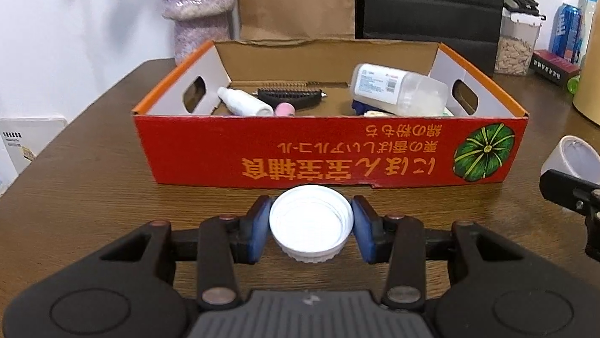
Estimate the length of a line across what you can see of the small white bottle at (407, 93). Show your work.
True span ≈ 10.0 cm
Endpoints: (351, 83), (446, 101)
Apparent span = √((446 − 351)² + (101 − 83)²) = 97 px
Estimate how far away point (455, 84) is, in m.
0.362
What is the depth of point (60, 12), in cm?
55.1
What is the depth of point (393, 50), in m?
0.421
